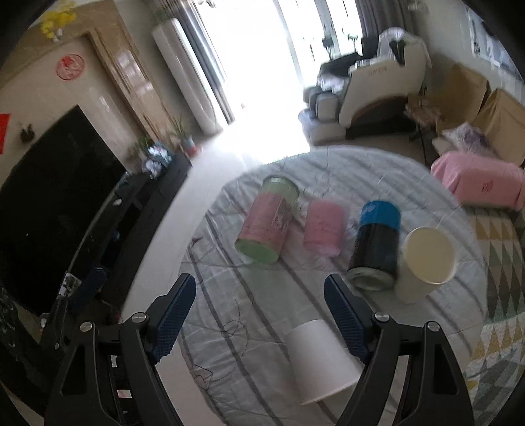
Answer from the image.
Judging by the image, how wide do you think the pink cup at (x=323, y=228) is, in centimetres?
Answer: 6 centimetres
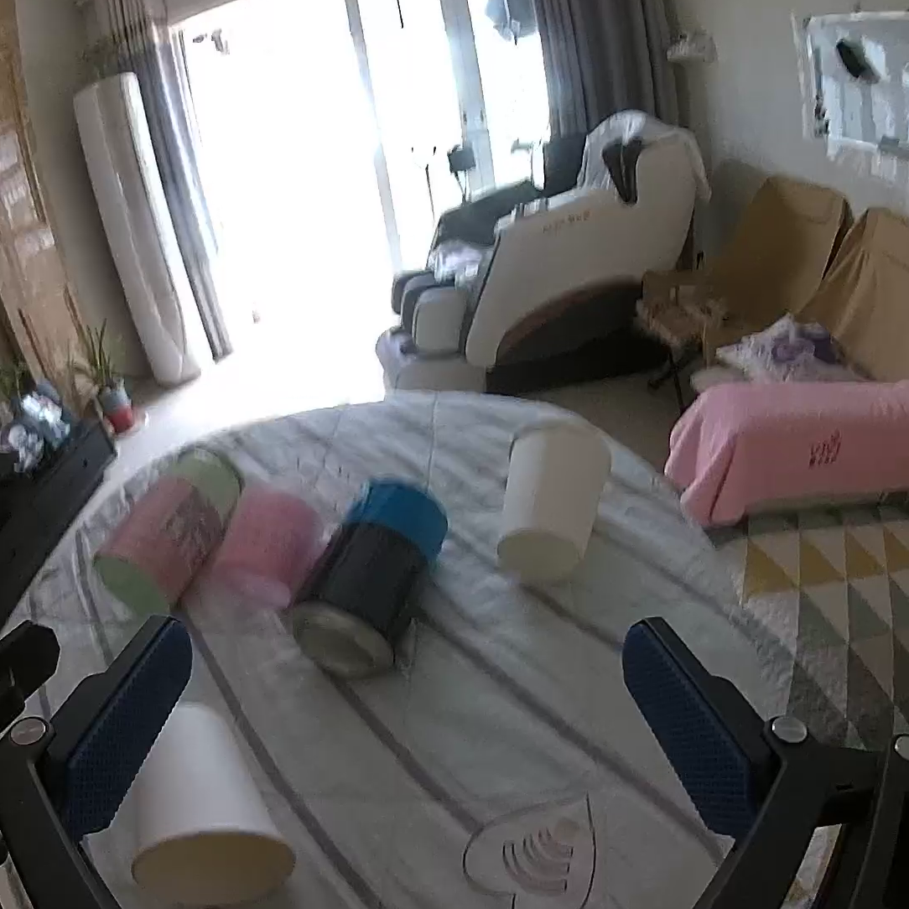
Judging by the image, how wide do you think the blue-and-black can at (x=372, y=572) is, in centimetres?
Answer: 6 centimetres
